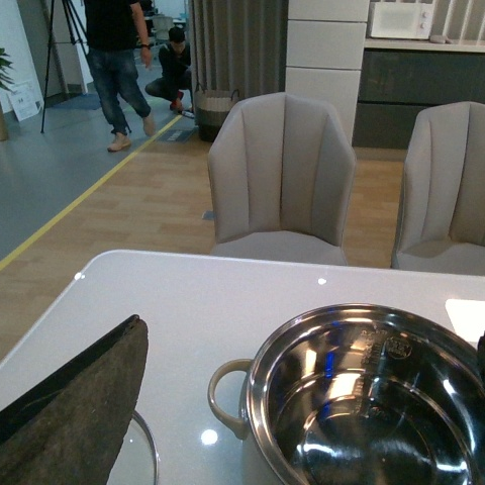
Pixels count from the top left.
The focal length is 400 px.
Say whether the pot located at (x=366, y=395) is less than 17 centimeters from the pincer tips.
(a) Yes (b) No
=> (b)
